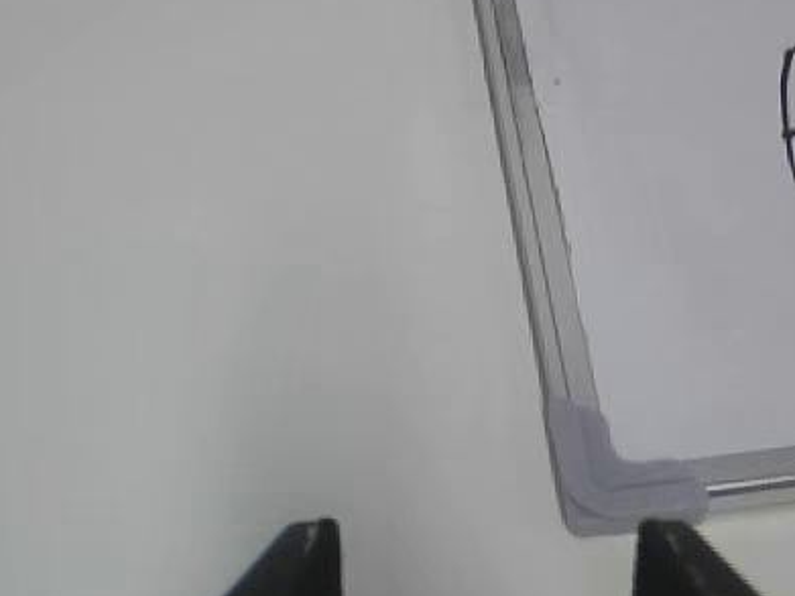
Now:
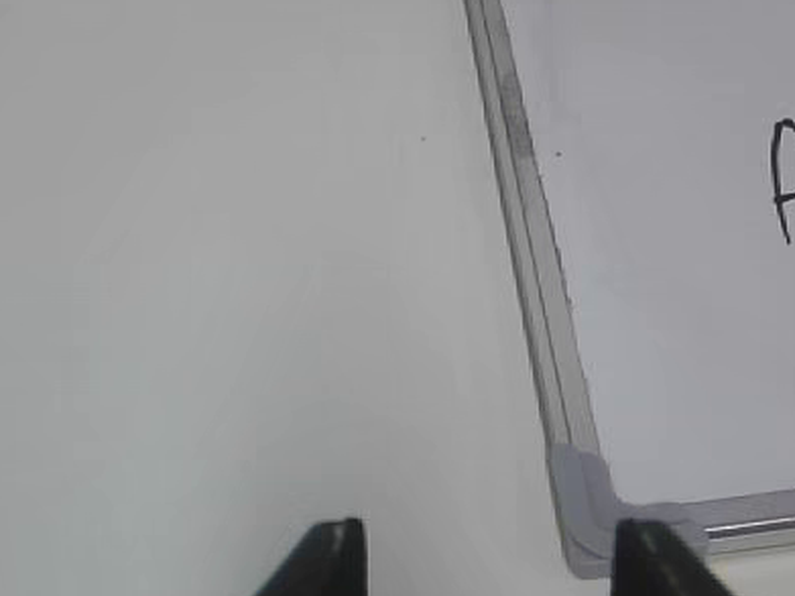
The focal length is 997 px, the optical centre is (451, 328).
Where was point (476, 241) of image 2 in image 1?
[471, 177]
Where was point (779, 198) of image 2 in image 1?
[788, 133]
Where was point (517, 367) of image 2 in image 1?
[513, 314]
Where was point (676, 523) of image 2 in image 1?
[675, 481]
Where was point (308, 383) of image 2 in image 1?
[296, 329]
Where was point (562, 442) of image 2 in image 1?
[559, 395]
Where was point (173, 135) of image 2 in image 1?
[147, 55]
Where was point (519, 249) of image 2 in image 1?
[515, 187]
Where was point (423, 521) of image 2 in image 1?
[418, 476]
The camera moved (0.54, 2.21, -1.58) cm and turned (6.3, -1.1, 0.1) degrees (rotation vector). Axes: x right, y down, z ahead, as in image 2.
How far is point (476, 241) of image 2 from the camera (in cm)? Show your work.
In image 1: (471, 177)
Lens distortion: small
With the camera's turn undone = (471, 177) rotated by (-6.3, 1.1, -0.1) degrees = (490, 288)
Disparity in y = 288 - 241 = 47 px
Pixels from centre = 288 - 328 = -40 px
Depth = (focal length · move down - pixels from centre · move ahead) / disparity = (997 · 2.21 - (-40) · (-1.58)) / 47 = (2203.37 - 63.2) / 47 = 2140.17 / 47 = 45.5 cm
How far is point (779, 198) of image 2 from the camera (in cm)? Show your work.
In image 1: (788, 133)
Lens distortion: small
With the camera's turn undone = (788, 133) rotated by (-6.3, 1.1, -0.1) degrees = (804, 243)
Disparity in y = 243 - 198 = 45 px
Pixels from centre = 243 - 328 = -85 px
Depth = (focal length · move down - pixels from centre · move ahead) / disparity = (997 · 2.21 - (-85) · (-1.58)) / 45 = (2203.37 - 134.3) / 45 = 2069.07 / 45 = 46.0 cm
